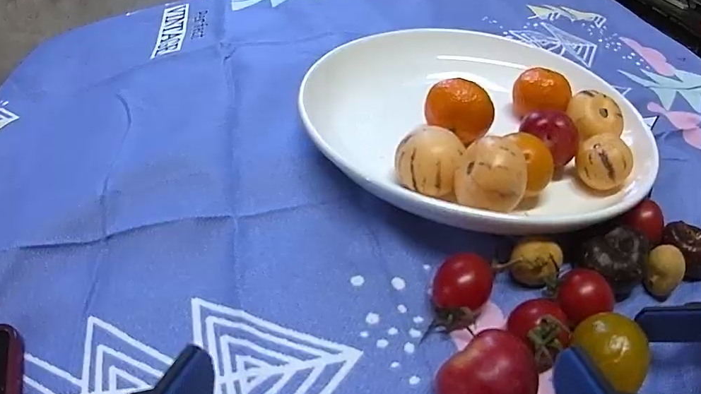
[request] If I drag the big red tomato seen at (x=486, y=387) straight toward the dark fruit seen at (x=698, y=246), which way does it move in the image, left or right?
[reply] Right
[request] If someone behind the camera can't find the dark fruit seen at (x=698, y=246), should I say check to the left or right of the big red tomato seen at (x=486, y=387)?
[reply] Right
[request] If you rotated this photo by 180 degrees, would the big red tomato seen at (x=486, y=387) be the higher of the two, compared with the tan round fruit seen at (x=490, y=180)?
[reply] Yes
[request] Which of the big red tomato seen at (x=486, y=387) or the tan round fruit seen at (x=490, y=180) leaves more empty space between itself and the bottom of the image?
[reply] The tan round fruit
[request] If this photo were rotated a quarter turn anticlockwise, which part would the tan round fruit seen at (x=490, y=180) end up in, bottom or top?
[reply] Top
